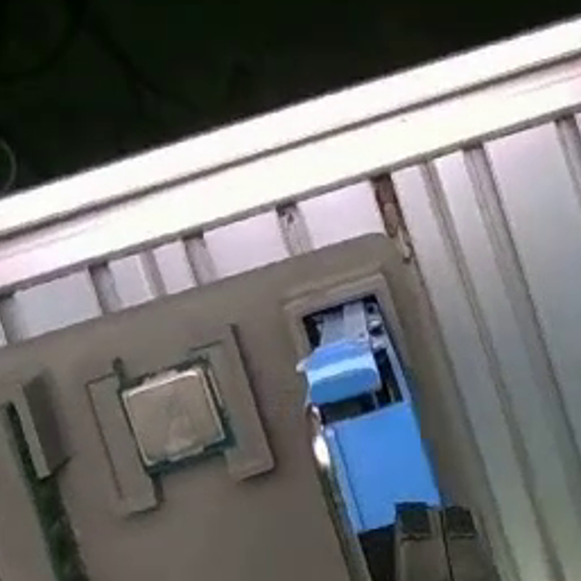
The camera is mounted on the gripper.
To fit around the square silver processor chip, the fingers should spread 34 millimeters.
